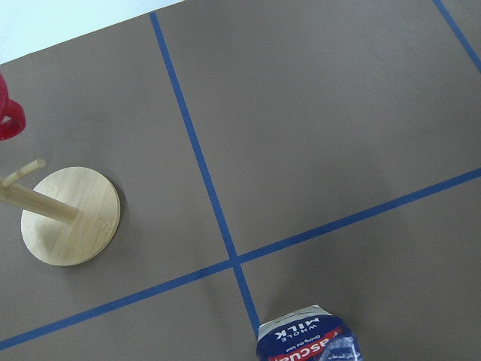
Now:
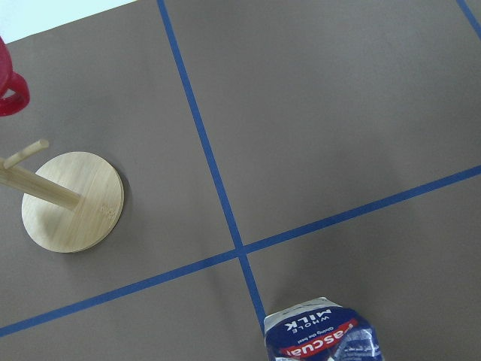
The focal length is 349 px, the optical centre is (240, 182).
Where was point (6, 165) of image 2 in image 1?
[5, 184]
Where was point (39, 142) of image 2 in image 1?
[36, 161]
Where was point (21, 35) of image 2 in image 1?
[21, 54]
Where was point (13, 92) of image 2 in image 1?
[10, 118]
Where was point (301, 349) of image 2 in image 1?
[288, 357]
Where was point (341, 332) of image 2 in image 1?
[327, 340]
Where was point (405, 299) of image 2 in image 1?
[396, 306]
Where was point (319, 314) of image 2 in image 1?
[307, 323]
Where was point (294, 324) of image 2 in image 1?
[283, 333]
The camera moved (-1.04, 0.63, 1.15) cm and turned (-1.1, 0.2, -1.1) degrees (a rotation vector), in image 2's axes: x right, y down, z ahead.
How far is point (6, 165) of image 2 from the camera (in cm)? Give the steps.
Same point in image 1: (5, 184)
Lens distortion: small
With the camera's turn undone = (5, 184) rotated by (1.1, -0.2, 1.1) degrees = (3, 173)
Parallax in y = 173 - 165 = 8 px, too small to triangulate
Estimated depth: about 30.9 cm
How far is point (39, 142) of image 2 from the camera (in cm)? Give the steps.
Same point in image 1: (36, 161)
Lens distortion: small
With the camera's turn undone = (36, 161) rotated by (1.1, -0.2, 1.1) degrees = (35, 150)
Parallax in y = 150 - 142 = 8 px, too small to triangulate
Estimated depth: about 28.5 cm
